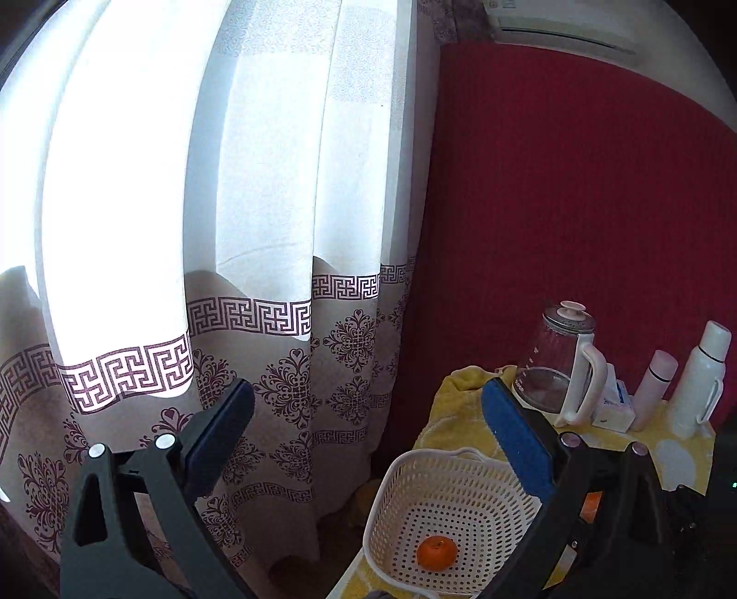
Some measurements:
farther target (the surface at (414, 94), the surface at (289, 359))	the surface at (414, 94)
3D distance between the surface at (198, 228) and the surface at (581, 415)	612 mm
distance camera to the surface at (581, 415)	319 mm
